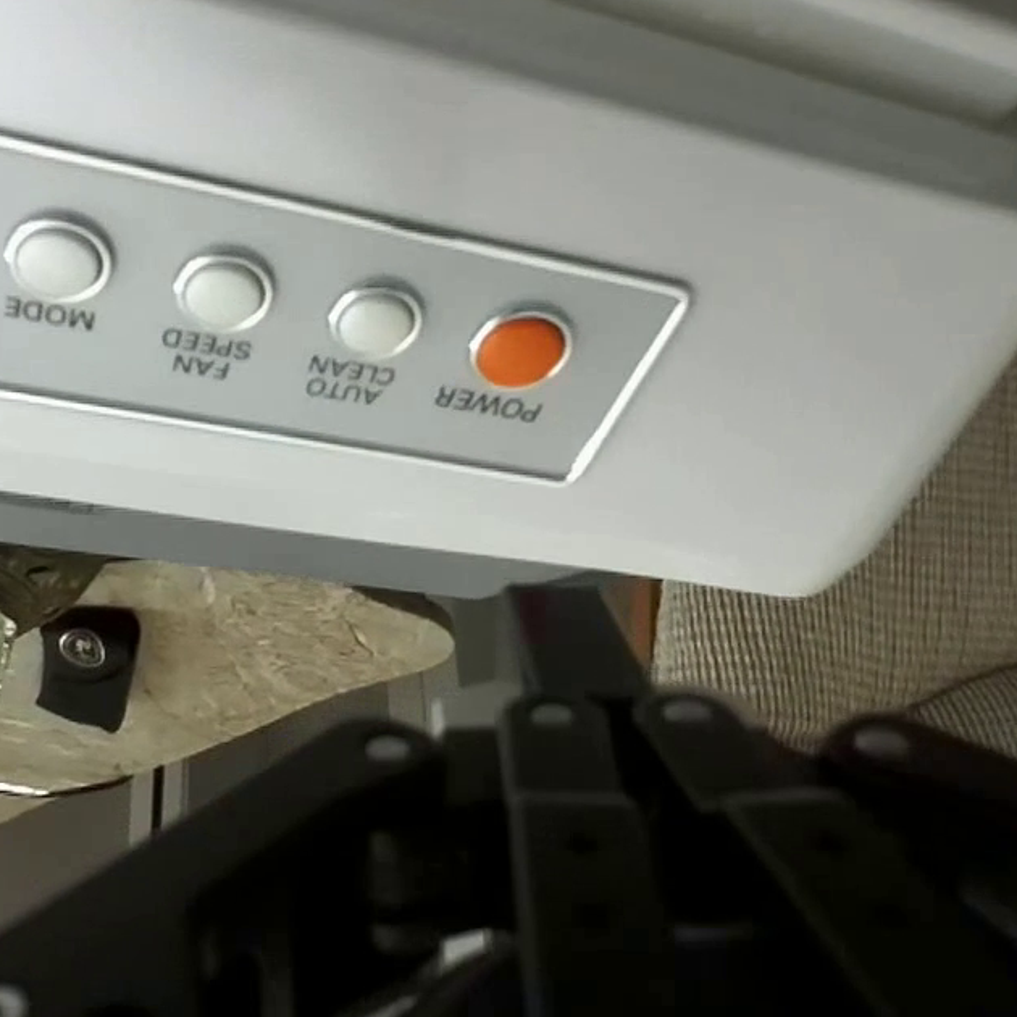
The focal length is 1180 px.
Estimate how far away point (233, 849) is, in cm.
10.3
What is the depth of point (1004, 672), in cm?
58.9
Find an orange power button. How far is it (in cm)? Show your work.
Location: (522, 343)
Edge pixels: (472, 351), (567, 351)
Apparent span = 567 - 472 = 95 px
Actual span ≈ 1.7 cm
Distance = focal length × actual span / apparent span = 1180 × 1.7 / 95 = 21.1 cm
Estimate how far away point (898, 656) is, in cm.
58.0
